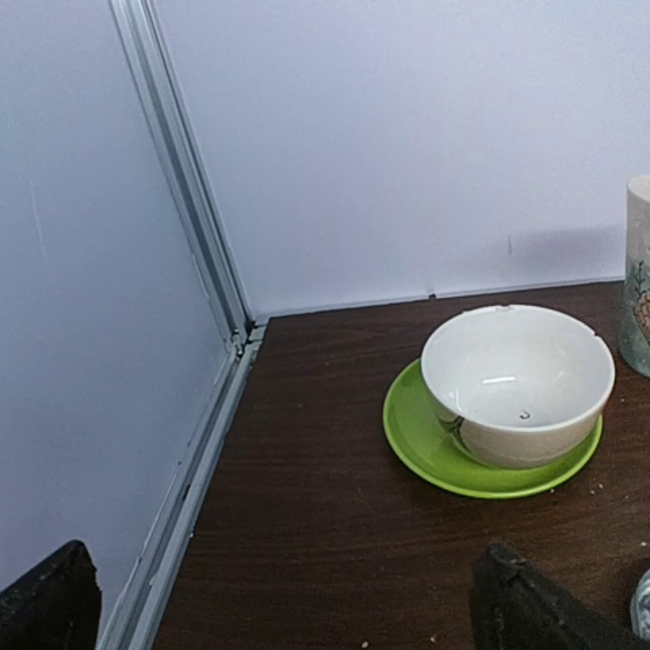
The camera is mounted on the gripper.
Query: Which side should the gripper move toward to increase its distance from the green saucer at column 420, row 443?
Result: left
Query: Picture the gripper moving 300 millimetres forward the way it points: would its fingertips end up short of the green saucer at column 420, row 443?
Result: no
